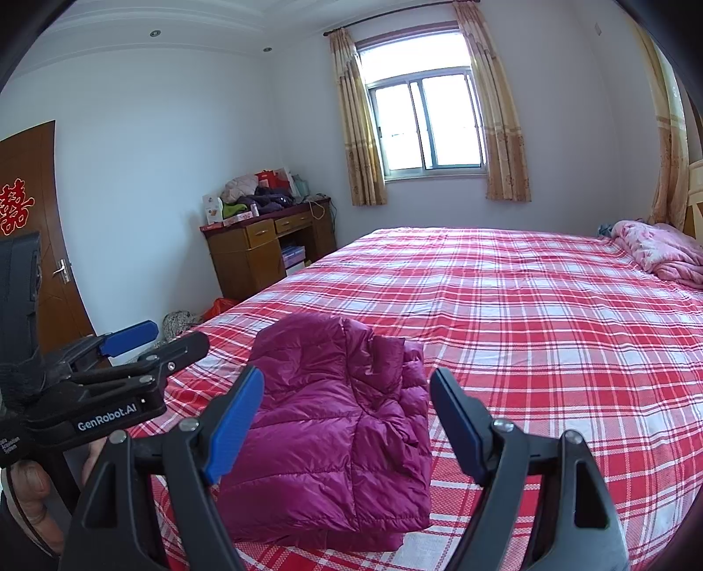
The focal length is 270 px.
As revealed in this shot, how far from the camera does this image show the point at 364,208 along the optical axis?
8.064 feet

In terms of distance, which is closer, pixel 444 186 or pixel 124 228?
pixel 124 228

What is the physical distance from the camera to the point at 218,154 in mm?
1956

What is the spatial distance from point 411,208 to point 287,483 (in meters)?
2.349

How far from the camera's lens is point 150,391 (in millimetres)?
95

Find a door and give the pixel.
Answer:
(59, 311)

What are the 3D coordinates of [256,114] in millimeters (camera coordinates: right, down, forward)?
(-894, -1906, 2196)

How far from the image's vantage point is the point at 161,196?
161.5cm

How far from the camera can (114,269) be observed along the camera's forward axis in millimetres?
1380

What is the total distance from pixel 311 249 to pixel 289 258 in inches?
13.85

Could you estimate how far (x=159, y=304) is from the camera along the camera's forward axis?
5.657 ft

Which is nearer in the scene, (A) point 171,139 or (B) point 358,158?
(A) point 171,139

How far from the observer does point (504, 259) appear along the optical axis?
0.818 meters

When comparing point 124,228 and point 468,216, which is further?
point 468,216

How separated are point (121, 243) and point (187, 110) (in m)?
1.262

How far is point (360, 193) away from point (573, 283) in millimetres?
2035

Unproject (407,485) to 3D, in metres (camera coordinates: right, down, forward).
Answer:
(0.051, 0.149, 0.175)

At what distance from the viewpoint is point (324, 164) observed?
2.447m
